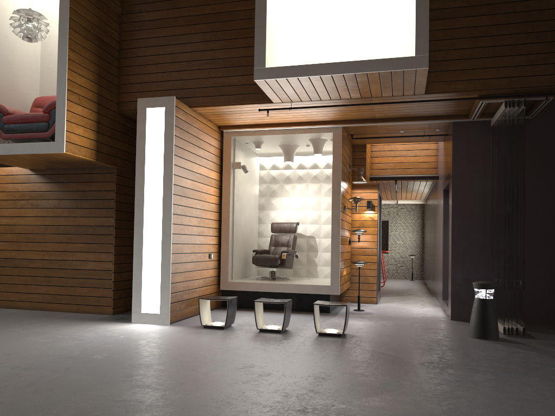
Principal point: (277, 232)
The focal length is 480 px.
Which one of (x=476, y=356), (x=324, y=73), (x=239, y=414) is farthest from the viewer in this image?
(x=324, y=73)

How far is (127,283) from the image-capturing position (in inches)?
297

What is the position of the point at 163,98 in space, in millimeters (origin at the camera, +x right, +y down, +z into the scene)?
(-1552, -1812, 6531)

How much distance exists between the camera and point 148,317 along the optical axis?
6.48 metres

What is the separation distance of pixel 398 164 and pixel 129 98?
588 centimetres

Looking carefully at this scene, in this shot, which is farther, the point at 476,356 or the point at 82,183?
the point at 82,183

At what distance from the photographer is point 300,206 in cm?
950

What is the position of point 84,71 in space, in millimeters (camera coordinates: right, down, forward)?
(-2603, -2166, 6485)

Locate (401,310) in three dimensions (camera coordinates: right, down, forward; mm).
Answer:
(2170, 1364, 8375)

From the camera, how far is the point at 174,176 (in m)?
6.51

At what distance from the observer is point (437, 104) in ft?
21.6

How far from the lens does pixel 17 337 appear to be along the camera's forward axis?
17.7 feet

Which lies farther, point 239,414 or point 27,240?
point 27,240

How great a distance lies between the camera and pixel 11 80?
23.4 ft

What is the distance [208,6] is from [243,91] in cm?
139

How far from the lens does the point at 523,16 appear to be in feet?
19.3

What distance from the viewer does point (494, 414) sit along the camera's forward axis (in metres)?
3.18

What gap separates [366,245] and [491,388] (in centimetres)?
552

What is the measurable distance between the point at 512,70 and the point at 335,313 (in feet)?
14.0

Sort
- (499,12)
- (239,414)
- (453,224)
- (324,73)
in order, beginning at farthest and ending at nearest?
(453,224), (499,12), (324,73), (239,414)

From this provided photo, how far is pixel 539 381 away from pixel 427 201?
34.4 feet

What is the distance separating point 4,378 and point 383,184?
345 inches
